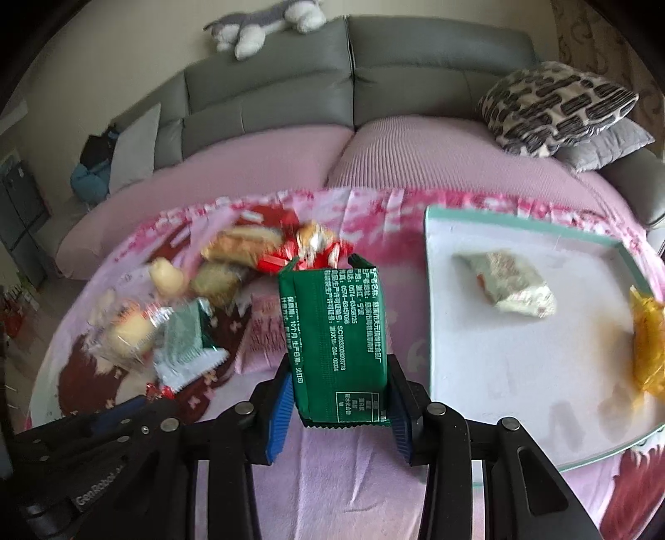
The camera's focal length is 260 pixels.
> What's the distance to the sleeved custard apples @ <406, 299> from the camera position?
no sleeved custard apples visible
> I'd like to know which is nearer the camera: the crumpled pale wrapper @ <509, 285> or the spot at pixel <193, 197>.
the crumpled pale wrapper @ <509, 285>
